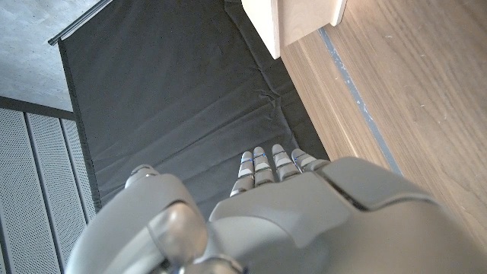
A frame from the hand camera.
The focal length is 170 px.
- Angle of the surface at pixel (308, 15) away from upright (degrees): 0
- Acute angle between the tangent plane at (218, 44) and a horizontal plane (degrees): 89
